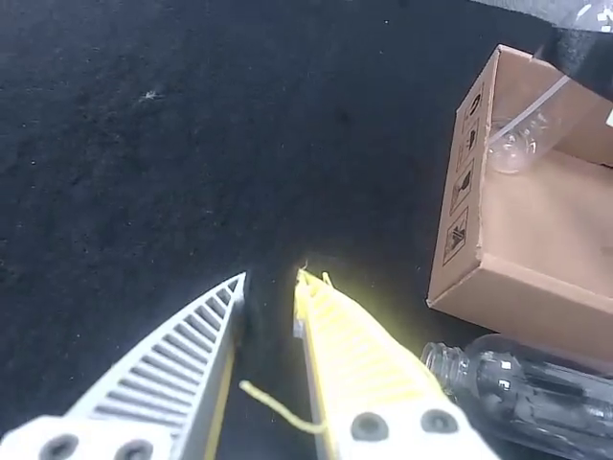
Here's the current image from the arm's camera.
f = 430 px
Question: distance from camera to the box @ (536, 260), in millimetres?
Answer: It's 241 mm away.

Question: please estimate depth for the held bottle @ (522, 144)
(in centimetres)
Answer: 26.8 cm or so.

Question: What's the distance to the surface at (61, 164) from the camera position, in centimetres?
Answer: Close to 23.3 cm.

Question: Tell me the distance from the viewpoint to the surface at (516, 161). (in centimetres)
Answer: It's about 27.0 cm away.

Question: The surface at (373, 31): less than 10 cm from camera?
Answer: no

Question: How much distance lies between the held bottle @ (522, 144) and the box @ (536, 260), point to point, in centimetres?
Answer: My estimate is 7.4 cm.

